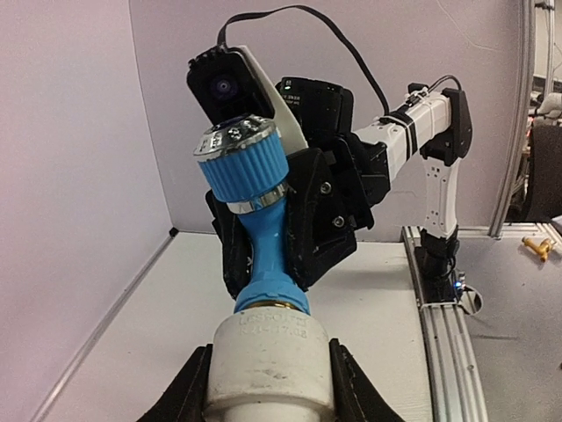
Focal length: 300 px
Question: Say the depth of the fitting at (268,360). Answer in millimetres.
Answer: 71mm.

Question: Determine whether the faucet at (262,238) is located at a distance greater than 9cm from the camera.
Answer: Yes.

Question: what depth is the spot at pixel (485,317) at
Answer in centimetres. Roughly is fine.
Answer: 51cm.

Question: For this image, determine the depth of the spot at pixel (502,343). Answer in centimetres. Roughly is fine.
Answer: 44cm.

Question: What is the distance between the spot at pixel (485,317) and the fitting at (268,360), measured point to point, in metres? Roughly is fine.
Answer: 0.67m.

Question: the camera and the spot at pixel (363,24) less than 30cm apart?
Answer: No.

